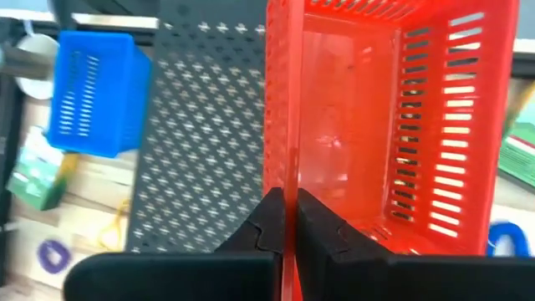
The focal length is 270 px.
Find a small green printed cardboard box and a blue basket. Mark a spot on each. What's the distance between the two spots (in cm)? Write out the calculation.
Small green printed cardboard box: pixel (42, 175), depth ≈ 39.5 cm
Blue basket: pixel (103, 65), depth ≈ 39.4 cm
Gap across the image ≈ 18.5 cm
Depth gap = 39.5 - 39.4 = 0.1 cm
Distance = sqrt(gap across the image^2 + depth gap^2) = sqrt(18.5^2 + 0.1^2) = 18.5 cm
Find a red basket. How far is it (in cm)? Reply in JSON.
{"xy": [389, 68], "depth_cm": 18.2}
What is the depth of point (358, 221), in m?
0.19
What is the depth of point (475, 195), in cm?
13.8
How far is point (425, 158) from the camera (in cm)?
16.5
